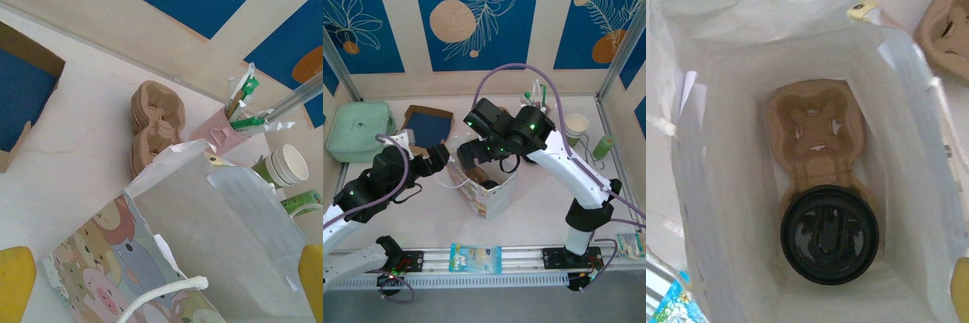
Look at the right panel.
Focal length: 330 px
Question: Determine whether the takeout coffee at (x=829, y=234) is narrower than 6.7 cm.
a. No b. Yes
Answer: a. No

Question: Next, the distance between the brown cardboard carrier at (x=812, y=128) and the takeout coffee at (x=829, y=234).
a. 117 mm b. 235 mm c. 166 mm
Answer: c. 166 mm

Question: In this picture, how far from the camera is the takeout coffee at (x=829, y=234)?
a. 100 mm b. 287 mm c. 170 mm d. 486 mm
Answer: b. 287 mm

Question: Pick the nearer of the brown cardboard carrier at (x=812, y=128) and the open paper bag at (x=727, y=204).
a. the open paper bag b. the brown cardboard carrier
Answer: a. the open paper bag

